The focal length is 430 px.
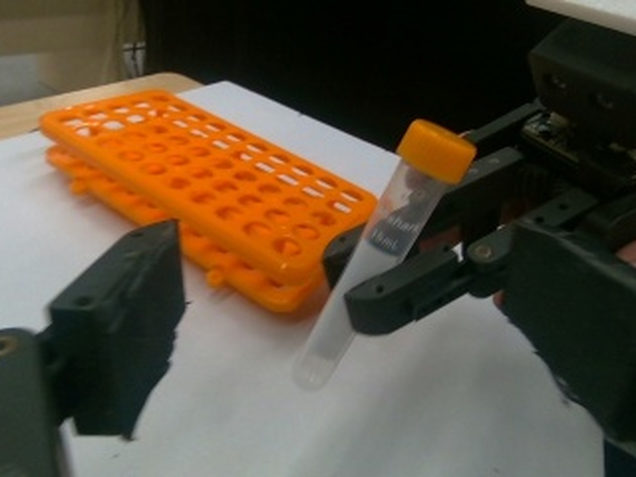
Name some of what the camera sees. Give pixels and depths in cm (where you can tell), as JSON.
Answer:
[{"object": "orange rack", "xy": [207, 195], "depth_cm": 28.4}, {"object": "clear tube", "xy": [338, 317]}]

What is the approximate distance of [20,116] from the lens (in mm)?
438

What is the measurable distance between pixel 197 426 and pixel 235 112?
0.393 m

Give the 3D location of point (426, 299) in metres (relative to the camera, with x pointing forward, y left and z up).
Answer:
(0.147, -0.036, -0.020)

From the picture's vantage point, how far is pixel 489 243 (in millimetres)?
147

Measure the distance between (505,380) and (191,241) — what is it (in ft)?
0.732

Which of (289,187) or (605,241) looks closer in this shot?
(605,241)

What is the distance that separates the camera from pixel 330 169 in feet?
1.478

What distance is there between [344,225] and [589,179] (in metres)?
0.154

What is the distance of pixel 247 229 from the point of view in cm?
26.7

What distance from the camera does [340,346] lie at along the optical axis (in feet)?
0.524

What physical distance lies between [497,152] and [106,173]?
24.8cm

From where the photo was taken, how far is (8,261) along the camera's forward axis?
0.854 feet

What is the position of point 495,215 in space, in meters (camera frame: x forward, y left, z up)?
(0.191, -0.077, 0.010)

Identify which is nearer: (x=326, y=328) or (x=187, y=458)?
(x=326, y=328)

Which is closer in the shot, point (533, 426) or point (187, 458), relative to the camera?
point (187, 458)

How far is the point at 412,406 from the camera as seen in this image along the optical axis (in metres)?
0.249

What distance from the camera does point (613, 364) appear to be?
7.3 cm
